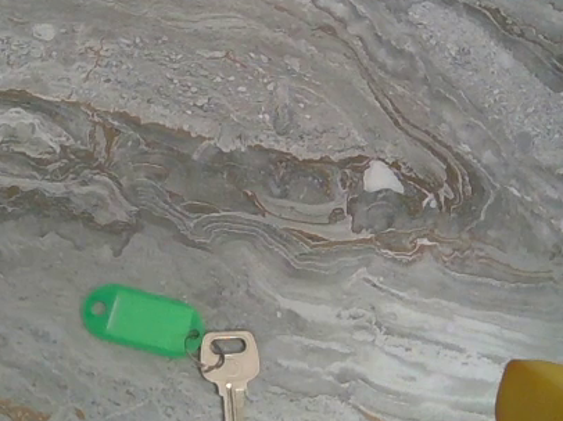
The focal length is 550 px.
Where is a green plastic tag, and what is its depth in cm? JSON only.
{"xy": [142, 319], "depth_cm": 21.6}
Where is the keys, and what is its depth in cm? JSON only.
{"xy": [232, 391], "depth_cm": 21.5}
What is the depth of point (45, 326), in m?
0.21
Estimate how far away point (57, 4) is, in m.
0.27
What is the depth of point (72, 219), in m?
0.23
